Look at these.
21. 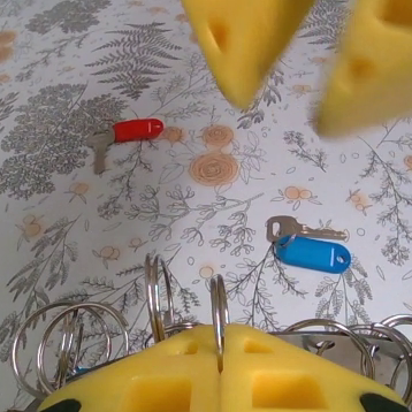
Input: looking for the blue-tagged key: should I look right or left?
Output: Right.
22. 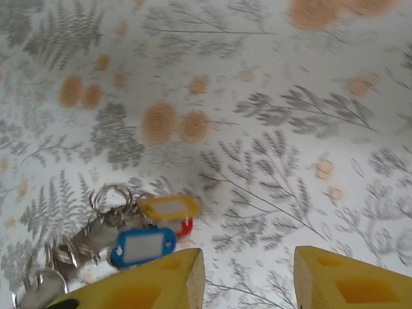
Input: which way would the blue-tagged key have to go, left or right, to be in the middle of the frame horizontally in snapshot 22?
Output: Right.
